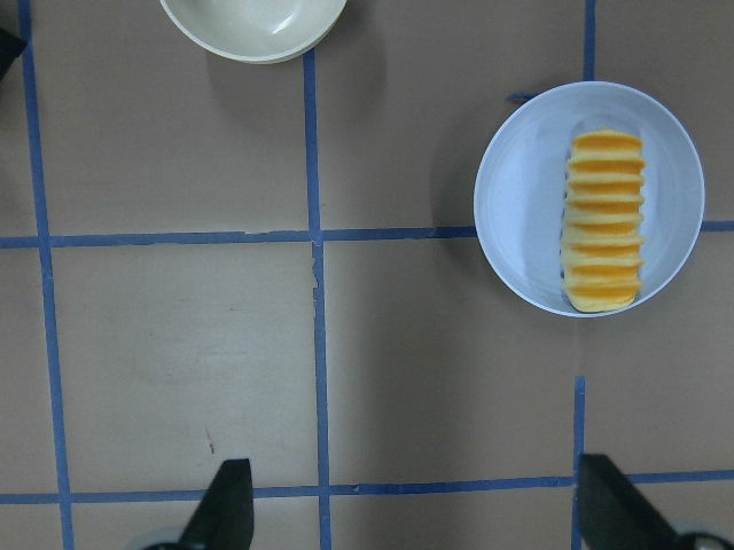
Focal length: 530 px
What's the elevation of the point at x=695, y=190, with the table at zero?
0.8 inches
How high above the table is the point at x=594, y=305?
1.6 inches
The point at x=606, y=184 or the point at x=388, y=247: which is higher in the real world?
the point at x=606, y=184
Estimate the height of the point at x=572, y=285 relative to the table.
1.3 inches
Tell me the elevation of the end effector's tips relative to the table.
12.8 inches
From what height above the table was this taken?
18.8 inches
